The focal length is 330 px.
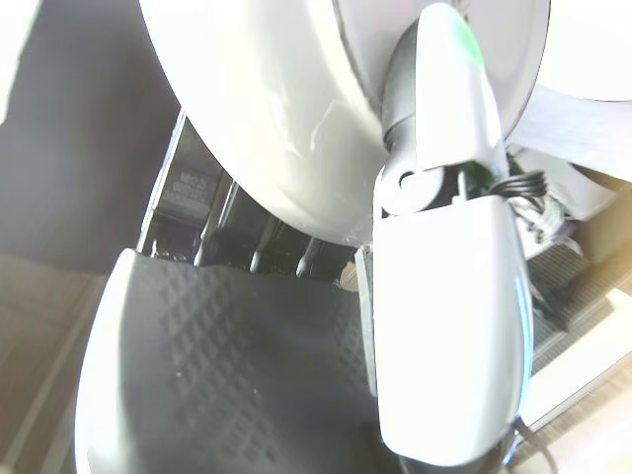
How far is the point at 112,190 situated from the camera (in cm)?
86.1

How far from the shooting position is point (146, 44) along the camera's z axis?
0.686m

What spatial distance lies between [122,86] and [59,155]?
0.225m

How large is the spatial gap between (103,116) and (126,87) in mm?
87

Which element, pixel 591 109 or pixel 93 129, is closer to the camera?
pixel 591 109

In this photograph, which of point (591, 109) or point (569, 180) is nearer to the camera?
point (591, 109)

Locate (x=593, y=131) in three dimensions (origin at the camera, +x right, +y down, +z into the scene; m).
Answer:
(0.253, -0.122, 0.300)

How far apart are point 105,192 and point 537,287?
194.8 centimetres

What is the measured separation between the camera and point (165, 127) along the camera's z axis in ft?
2.690

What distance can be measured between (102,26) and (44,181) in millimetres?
388

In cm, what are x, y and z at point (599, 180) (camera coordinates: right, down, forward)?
(67.2, -19.8, 78.0)

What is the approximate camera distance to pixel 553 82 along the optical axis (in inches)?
10.13

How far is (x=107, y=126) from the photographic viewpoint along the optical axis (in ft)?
2.473

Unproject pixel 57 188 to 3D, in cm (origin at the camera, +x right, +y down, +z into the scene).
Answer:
(-66.5, -18.2, 79.5)

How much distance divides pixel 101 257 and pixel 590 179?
135.5 centimetres

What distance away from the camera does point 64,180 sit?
79.1 cm

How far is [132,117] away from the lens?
0.765m

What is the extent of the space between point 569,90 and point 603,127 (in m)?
0.071

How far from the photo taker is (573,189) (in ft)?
2.658

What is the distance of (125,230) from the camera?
0.965 m
